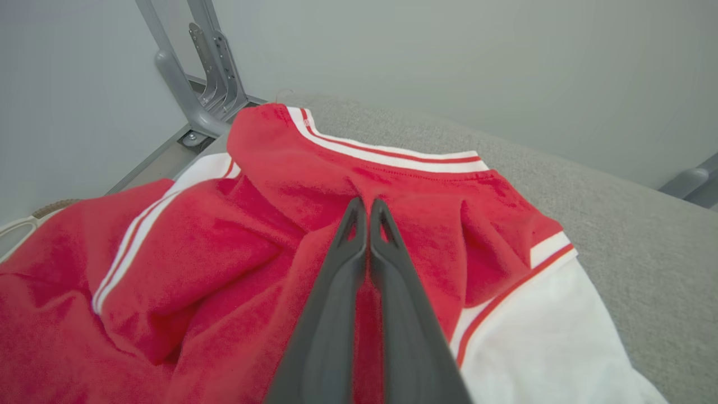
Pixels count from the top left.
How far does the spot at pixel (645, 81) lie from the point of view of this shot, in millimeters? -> About 333 millimeters
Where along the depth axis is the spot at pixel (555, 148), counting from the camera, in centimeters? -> About 45.3 centimeters
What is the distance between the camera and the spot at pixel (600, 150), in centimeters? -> About 43.2 centimeters
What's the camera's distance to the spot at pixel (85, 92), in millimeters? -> About 369 millimeters
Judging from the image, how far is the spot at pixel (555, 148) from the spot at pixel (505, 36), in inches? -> About 8.8 inches
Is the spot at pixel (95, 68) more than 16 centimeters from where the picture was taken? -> Yes
